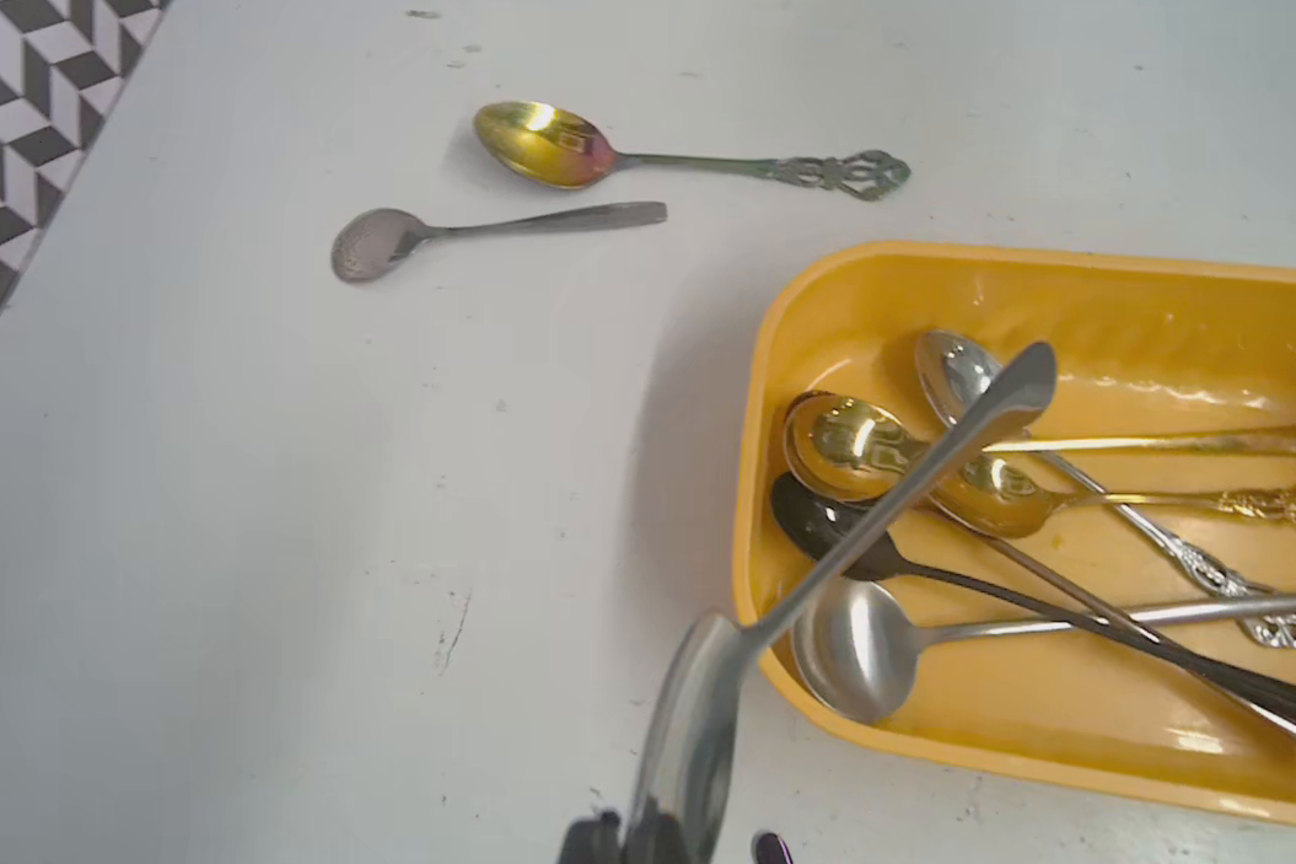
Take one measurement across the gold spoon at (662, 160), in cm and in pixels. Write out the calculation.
Actual size ≈ 19.3 cm
Endpoints: (477, 134), (888, 192)
Size in the image = √((888 - 477)² + (192 - 134)²) = 415 px
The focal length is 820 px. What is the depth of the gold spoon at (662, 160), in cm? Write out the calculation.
Distance = focal length · actual size / size in the image = 820 · 19.3 / 415 = 38.1 cm
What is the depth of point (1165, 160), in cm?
37.1
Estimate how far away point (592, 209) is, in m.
0.402
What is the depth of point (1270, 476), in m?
0.313
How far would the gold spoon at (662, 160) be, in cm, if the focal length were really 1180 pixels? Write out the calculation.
Distance = focal length · actual size / size in the image = 1180 · 19.3 / 415 = 54.9 cm
